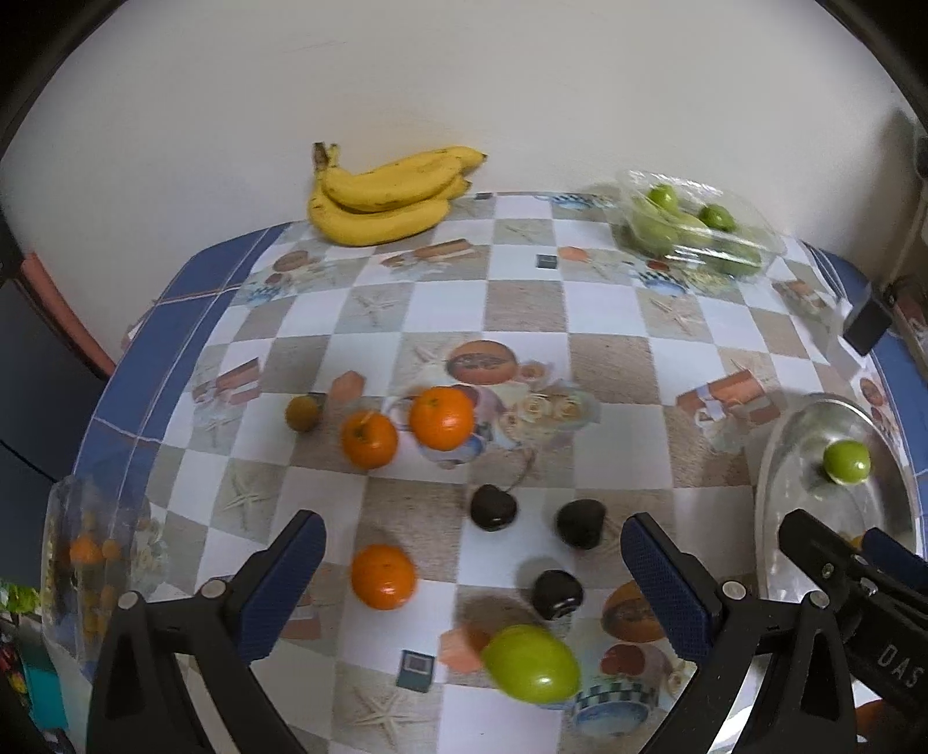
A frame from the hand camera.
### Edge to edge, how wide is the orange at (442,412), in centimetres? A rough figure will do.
4 cm

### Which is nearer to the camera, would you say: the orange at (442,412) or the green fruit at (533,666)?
the green fruit

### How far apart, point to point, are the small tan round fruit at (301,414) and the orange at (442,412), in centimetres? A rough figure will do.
11 cm

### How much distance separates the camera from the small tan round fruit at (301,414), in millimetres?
235 mm

